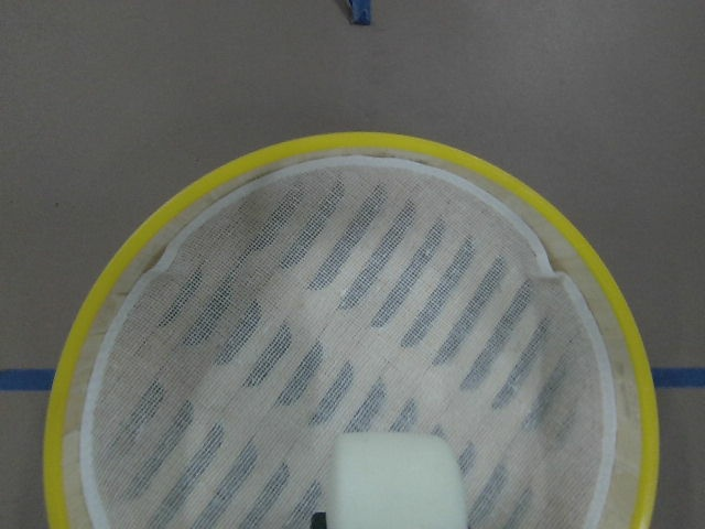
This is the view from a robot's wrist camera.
Is the point at [366, 248] at a shallower depth than the point at [668, 152]? yes
Is the point at [263, 463] at a shallower depth than the point at [416, 101]? yes
Is the point at [621, 239] at a shallower depth than the point at [500, 312]? no
Tell me how far into the scene the point at [361, 65] sits, measured from the camera. In centimetres, please. Looks like 25.6 cm.
